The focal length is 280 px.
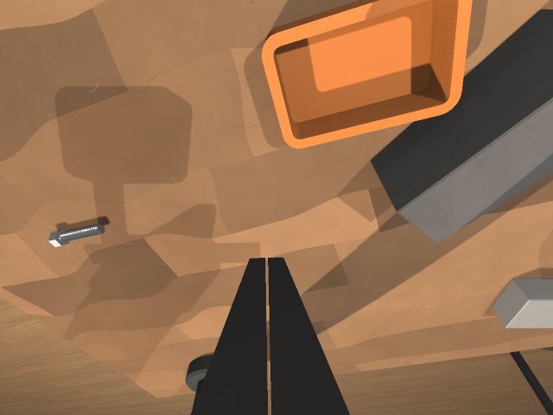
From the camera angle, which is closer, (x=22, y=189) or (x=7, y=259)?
(x=22, y=189)

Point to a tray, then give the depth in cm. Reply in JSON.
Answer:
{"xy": [366, 67], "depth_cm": 15.7}

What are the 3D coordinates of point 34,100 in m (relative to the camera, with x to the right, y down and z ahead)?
(-0.149, -0.066, 0.175)

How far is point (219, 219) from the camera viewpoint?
230 millimetres

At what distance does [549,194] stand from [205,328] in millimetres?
347

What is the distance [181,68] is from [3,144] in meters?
0.140

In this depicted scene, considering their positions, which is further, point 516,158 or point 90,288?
point 90,288

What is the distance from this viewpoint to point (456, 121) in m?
0.148

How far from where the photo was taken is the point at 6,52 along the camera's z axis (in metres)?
0.158

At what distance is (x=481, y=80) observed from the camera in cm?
14.9

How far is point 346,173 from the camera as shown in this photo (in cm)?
20.2

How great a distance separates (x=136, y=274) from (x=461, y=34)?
11.79 inches

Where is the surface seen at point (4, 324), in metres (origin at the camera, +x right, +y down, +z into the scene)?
(-1.731, 0.746, 1.804)

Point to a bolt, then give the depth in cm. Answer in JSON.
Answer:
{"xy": [73, 234], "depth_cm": 23.1}

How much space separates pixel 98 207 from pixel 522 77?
0.910 feet

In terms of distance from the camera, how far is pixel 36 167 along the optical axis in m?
0.203

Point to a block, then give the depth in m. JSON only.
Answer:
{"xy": [478, 139], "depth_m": 0.131}

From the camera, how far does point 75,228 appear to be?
239 mm

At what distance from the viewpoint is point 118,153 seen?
19.5 cm

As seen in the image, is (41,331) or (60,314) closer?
(60,314)
